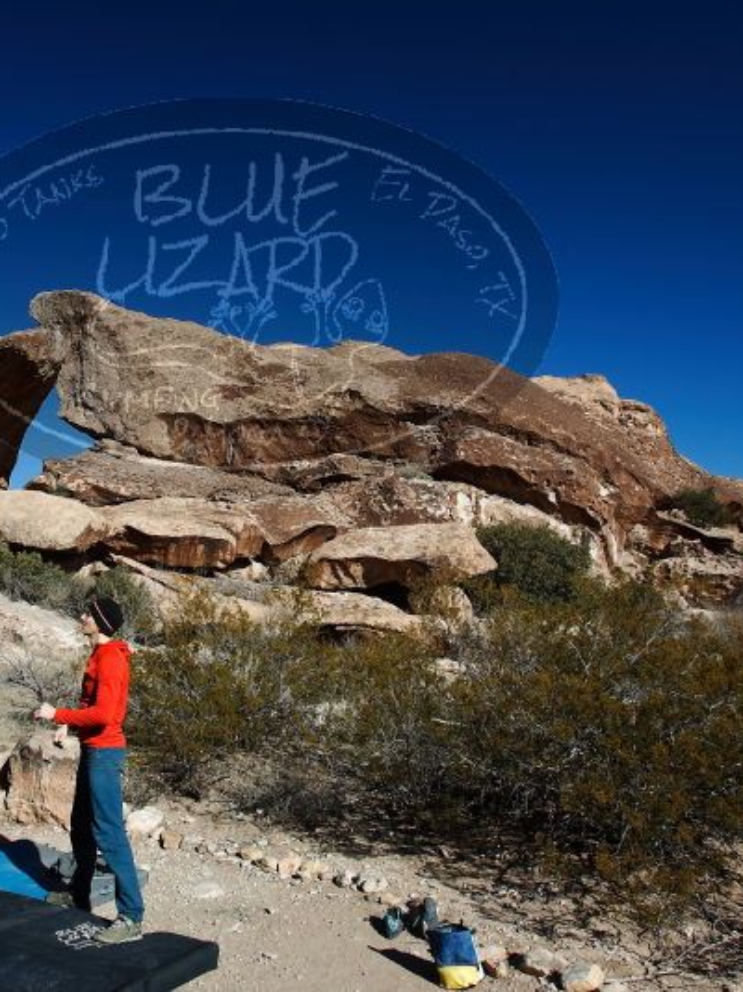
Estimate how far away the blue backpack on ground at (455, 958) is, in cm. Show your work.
Edge pixels: (442, 925), (463, 991)
True size: about 29.4 cm
Apparent size = sqrt((463 - 442)^2 + (991 - 925)^2) = 69 px
Focal length: about 930 px
Distance = focal length * true size / apparent size = 930 * 29.4 / 69 = 396.3 cm
